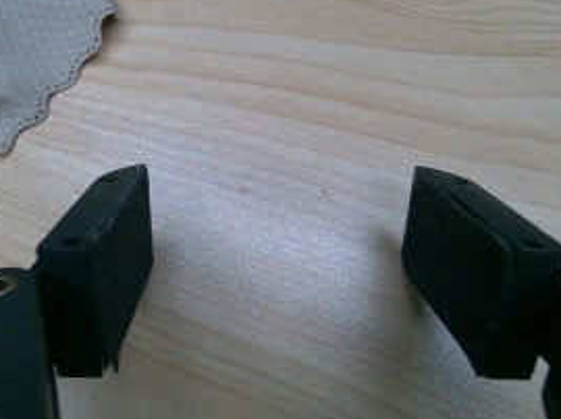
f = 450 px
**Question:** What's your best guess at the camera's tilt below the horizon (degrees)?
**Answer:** 64 deg

